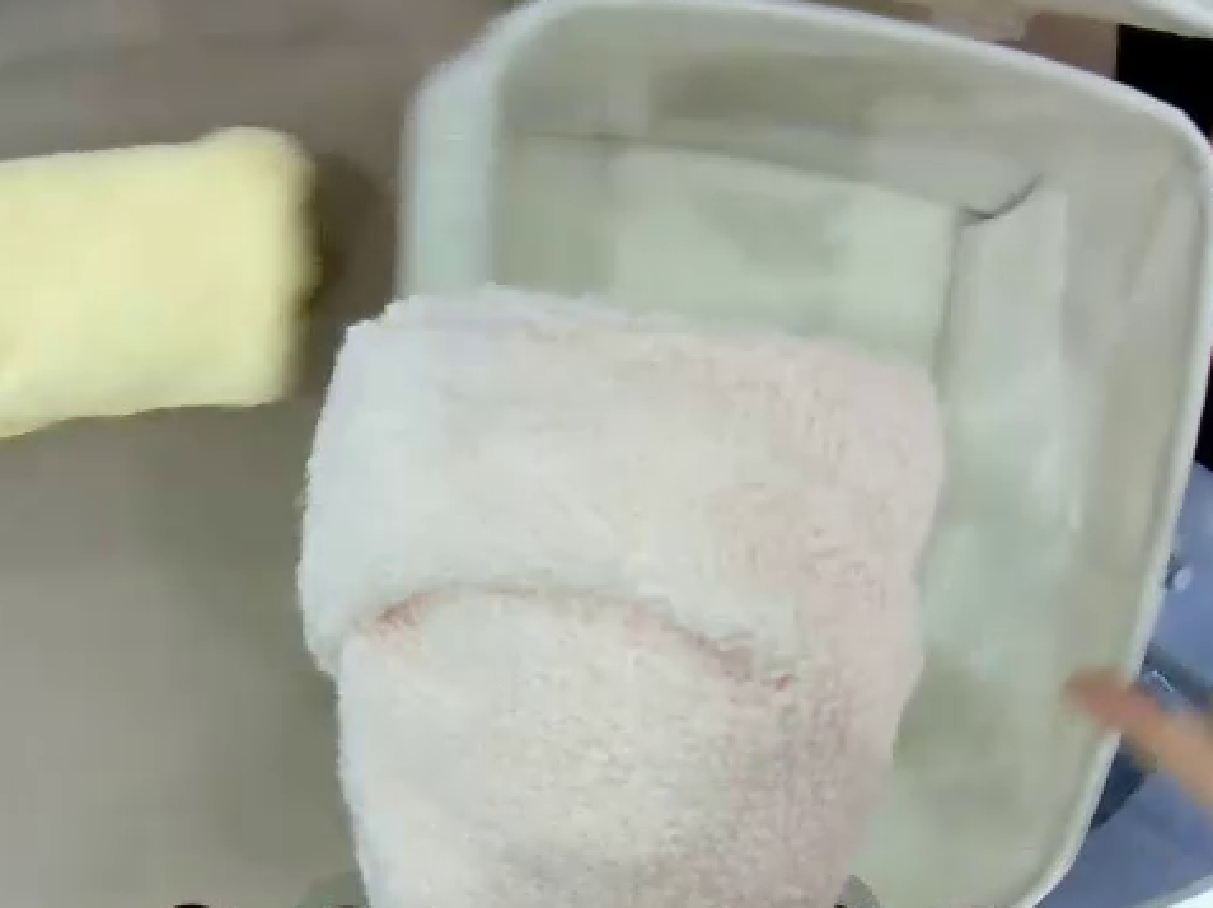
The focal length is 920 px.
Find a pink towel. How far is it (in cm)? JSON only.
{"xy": [621, 723], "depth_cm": 8.1}
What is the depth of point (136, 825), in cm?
33.4
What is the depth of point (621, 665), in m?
0.08
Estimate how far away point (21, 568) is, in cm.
28.0
